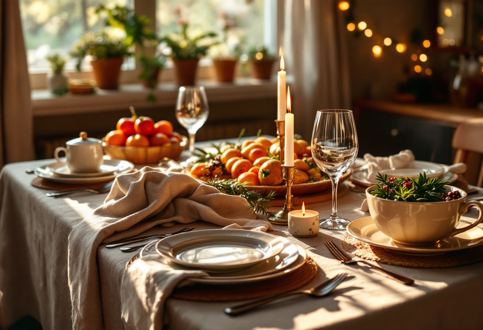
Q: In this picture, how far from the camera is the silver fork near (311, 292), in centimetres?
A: The camera is 114.8 centimetres from the silver fork near (311, 292).
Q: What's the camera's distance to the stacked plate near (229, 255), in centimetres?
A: The depth is 125.0 centimetres.
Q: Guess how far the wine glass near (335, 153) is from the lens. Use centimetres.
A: 141.4 centimetres or so.
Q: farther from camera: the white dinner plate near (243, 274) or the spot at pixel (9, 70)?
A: I'd go with the spot at pixel (9, 70).
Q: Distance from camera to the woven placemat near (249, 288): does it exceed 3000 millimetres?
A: No.
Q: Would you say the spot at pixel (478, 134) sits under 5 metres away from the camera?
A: Yes.
